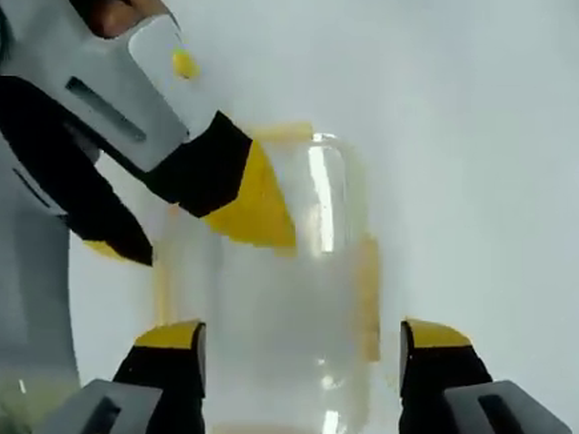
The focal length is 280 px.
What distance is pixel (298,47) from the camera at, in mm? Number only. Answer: 235
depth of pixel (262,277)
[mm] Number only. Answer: 203
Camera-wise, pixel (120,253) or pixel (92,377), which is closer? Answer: pixel (120,253)
